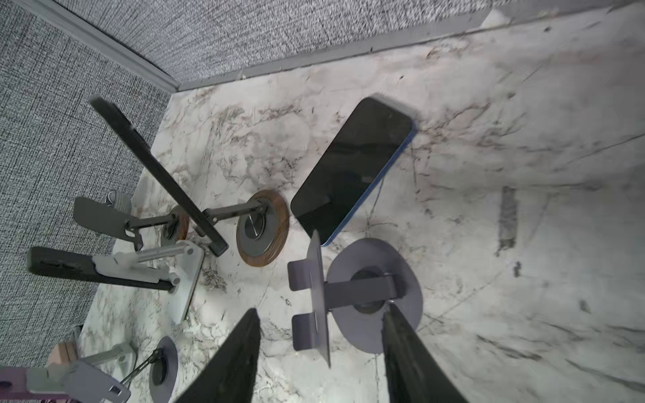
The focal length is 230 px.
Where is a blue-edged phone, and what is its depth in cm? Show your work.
Pixel: (375, 135)
Edges: (304, 228), (394, 109)
Size in the image = √((394 - 304)² + (228 - 109)²) = 149 px
Real size ≈ 14.6 cm
Depth = focal length · real size / size in the image = 230 · 14.6 / 149 = 22.5 cm
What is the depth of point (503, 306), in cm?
14.5
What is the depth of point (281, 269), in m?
0.262
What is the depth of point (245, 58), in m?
0.456
